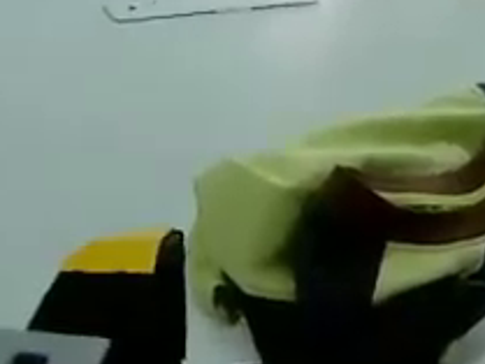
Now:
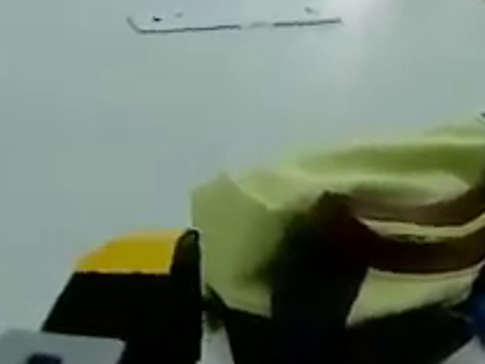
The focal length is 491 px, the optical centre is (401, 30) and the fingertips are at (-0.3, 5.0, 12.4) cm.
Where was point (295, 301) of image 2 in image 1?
[318, 281]
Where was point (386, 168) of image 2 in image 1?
[392, 140]
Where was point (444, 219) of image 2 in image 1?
[453, 188]
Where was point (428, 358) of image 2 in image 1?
[454, 331]
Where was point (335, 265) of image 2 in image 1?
[354, 241]
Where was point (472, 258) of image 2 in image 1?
[483, 226]
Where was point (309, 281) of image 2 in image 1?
[330, 260]
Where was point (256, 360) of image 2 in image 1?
[281, 348]
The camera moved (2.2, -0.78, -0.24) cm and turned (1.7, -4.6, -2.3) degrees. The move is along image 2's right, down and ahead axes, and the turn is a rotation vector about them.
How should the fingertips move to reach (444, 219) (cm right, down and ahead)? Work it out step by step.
Match in image 1: (453, 188)
Lens distortion: large, but it mostly cancels out here
With the camera's turn undone = (453, 188) rotated by (-1.7, 4.6, 2.3) degrees = (487, 209)
Disparity in x = 487 - 444 = 43 px
Pixels from centre = 487 - 401 = 86 px
Depth = (focal length × move right - pixels from centre × move ahead) / disparity = (491 × 2.2 - 86 × (-0.24)) / 43 = (1080.2 - (-20.64)) / 43 = 1100.84 / 43 = 25.6 cm
Right of the camera ≈ 2.4 cm
Down from the camera ≈ 10.4 cm
From the fingertips = (right, down, depth) - fingertips = (2.4, 10.4, 25.6) - (-0.3, 5.0, 12.4) = (2.7, 5.4, 13.2) cm
Between the fingers? no
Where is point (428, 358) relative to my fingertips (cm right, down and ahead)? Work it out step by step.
Match in image 1: (454, 331)
Lens distortion: large, but it mostly cancels out here
With the camera's turn undone = (454, 331) rotated by (-1.7, 4.6, 2.3) degrees = (483, 358)
Disparity in x = 483 - 428 = 55 px
Pixels from centre = 483 - 401 = 82 px
Depth = (focal length × move right - pixels from centre × move ahead) / disparity = (491 × 2.2 - 82 × (-0.24)) / 55 = (1080.2 - (-19.68)) / 55 = 1099.88 / 55 = 20.0 cm
Right of the camera ≈ 1.3 cm
Down from the camera ≈ 16.0 cm
From the fingertips = (right, down, depth) - fingertips = (1.3, 16.0, 20.0) - (-0.3, 5.0, 12.4) = (1.6, 11.0, 7.6) cm
Between the fingers? no
